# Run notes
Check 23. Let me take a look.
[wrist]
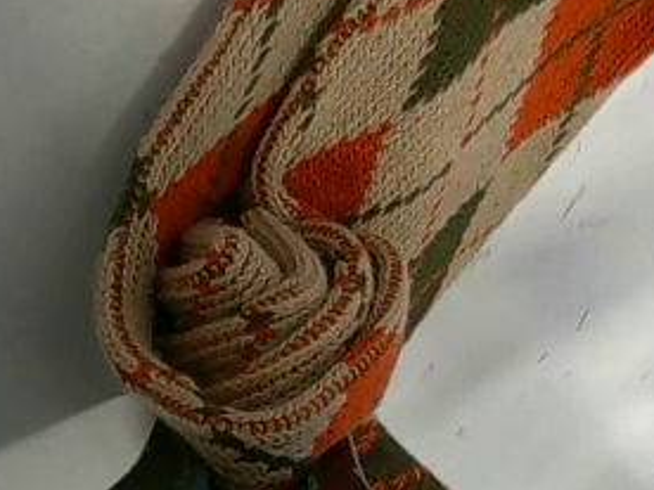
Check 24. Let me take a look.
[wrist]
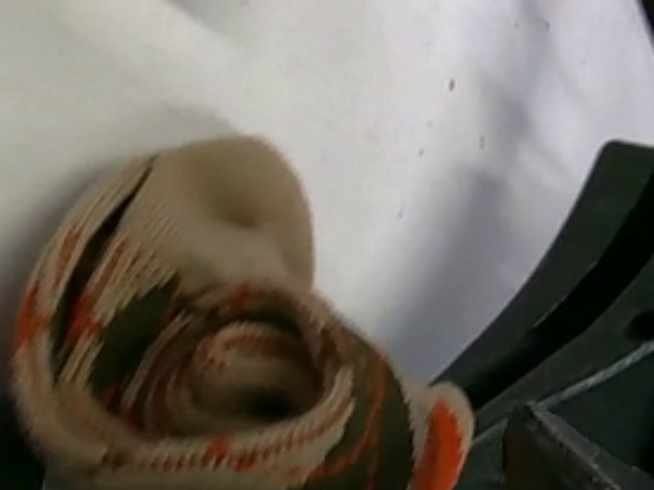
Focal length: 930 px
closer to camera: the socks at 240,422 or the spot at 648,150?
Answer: The socks at 240,422
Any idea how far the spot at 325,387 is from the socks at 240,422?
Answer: 0.6 in
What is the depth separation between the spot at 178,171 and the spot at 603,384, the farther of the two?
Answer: 1.3 in
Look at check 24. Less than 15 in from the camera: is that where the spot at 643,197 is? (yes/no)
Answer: Yes
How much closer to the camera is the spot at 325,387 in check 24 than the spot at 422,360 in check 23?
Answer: 2.6 in
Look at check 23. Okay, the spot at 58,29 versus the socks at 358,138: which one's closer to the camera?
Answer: The spot at 58,29
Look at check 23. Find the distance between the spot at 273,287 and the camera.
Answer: 4.7 in
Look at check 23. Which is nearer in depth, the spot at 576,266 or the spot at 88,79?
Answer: The spot at 88,79
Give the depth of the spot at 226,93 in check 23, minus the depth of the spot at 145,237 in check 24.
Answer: -1.1 in
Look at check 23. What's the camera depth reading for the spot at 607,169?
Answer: 8.6 in
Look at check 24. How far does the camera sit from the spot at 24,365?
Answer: 5.3 in
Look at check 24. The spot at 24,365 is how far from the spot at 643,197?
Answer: 5.7 in
